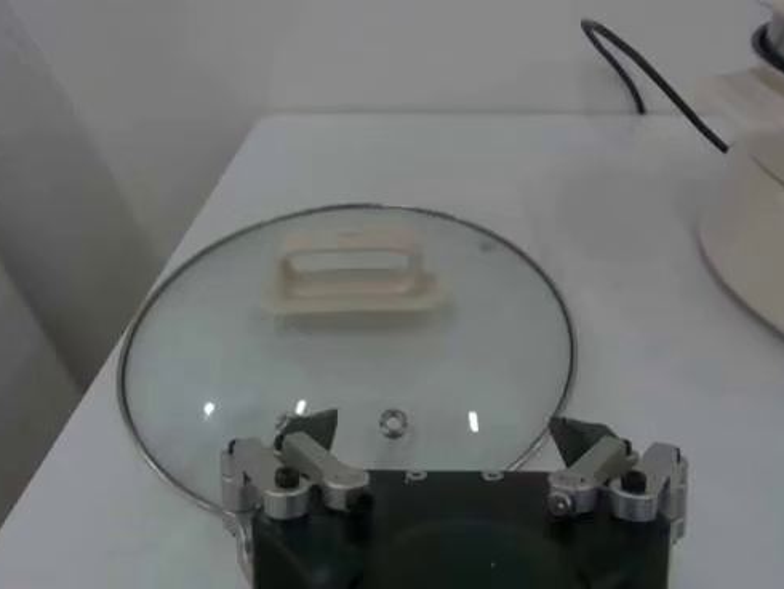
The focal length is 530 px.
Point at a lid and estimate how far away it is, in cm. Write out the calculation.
Position in the image: (373, 311)
Edges: (118, 380), (568, 316)
Size in pixels = sqrt((568 - 118)**2 + (380 - 316)**2) = 455 px
Actual size ~ 28.0 cm
Distance = focal length * actual size / size in pixels = 530 * 28.0 / 455 = 32.6 cm
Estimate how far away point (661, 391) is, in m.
0.309
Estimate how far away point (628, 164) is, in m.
0.526
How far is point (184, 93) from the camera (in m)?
0.607
